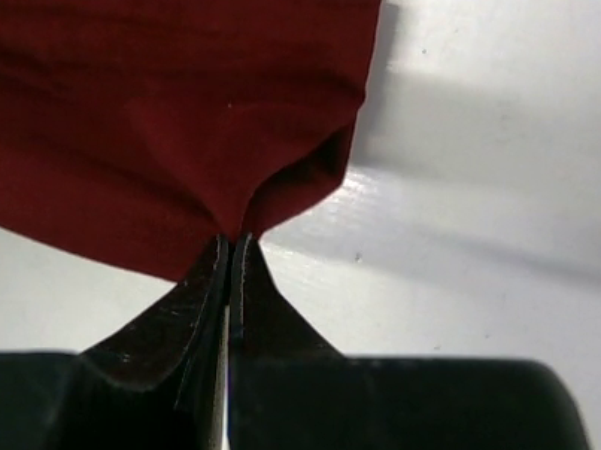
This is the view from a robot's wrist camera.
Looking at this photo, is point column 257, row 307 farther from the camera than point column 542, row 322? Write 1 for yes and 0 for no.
0

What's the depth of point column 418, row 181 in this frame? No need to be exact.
Maybe 0.21 m.

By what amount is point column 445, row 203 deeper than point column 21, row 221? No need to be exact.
Point column 445, row 203 is farther by 0.03 m.

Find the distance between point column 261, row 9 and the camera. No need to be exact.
Roughly 0.21 m.

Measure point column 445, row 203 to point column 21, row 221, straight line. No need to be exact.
That's roughly 0.14 m.

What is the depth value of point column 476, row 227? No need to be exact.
Roughly 0.21 m.

